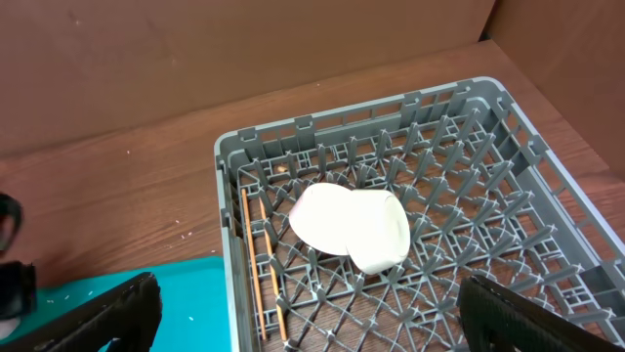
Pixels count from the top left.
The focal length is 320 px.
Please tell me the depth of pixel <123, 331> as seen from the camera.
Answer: The depth is 7.8 cm.
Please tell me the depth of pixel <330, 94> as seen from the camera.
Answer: The depth is 68.0 cm.
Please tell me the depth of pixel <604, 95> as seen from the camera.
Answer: The depth is 51.6 cm.
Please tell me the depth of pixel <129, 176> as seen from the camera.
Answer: The depth is 61.6 cm.
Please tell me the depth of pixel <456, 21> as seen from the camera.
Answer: The depth is 66.0 cm.
